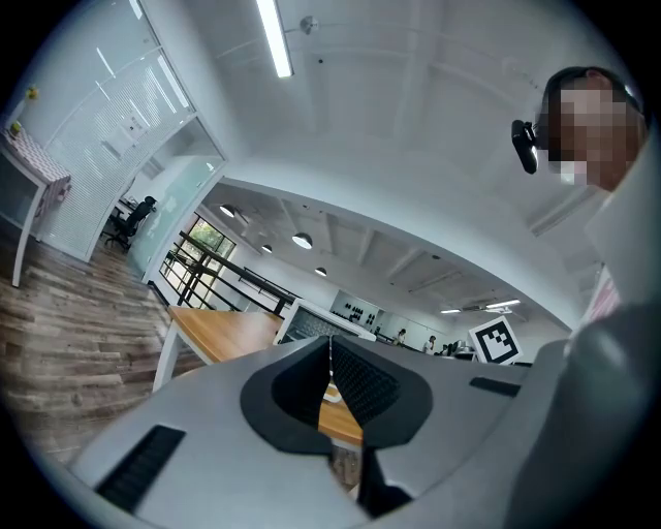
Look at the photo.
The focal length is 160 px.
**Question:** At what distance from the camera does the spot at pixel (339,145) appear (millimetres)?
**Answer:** 2328 millimetres

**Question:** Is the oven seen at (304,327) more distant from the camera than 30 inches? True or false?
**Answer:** true

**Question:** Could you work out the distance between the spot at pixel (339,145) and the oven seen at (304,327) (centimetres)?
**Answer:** 280.4 centimetres

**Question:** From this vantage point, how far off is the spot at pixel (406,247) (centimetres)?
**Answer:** 469.7 centimetres

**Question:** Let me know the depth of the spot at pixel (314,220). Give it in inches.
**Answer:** 219.9 inches

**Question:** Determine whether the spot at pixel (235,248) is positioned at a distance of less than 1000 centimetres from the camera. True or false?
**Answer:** true

